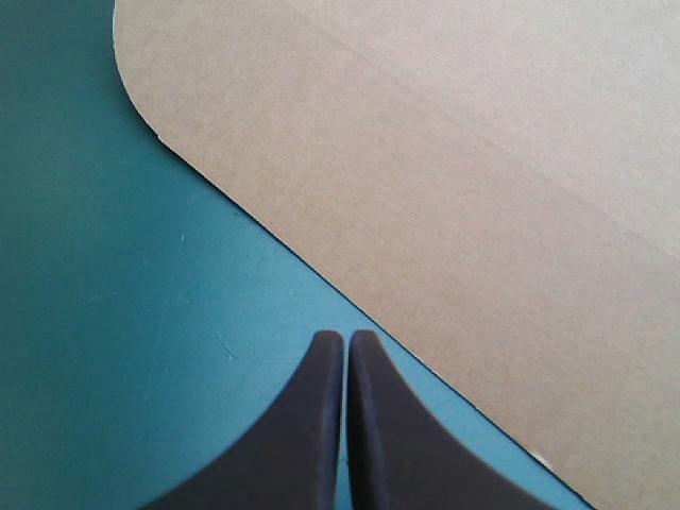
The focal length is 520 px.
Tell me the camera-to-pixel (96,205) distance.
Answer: Approx. 25.2 centimeters.
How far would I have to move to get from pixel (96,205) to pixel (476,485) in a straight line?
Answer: Approx. 23.3 centimeters.
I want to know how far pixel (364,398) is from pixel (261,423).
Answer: Approx. 1.8 centimeters.
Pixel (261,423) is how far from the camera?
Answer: Approx. 8.1 centimeters.
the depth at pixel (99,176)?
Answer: Approx. 25.9 centimeters.
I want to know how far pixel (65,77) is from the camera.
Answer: Approx. 28.5 centimeters.
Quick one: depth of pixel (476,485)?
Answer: Approx. 6.4 centimeters.
